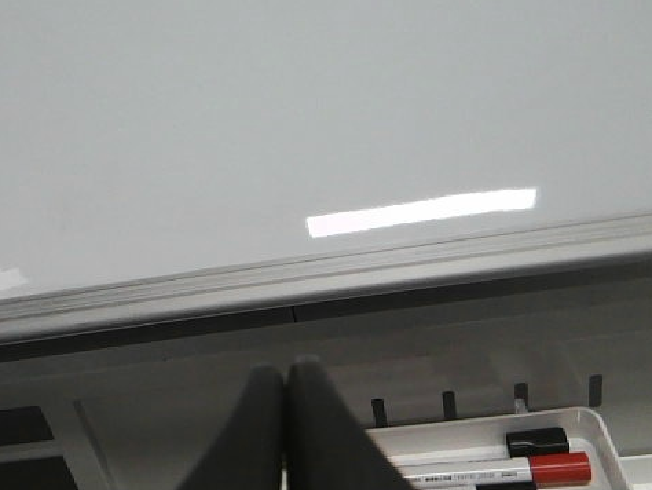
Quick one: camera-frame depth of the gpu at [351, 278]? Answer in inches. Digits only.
not in this picture
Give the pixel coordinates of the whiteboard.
[257, 76]
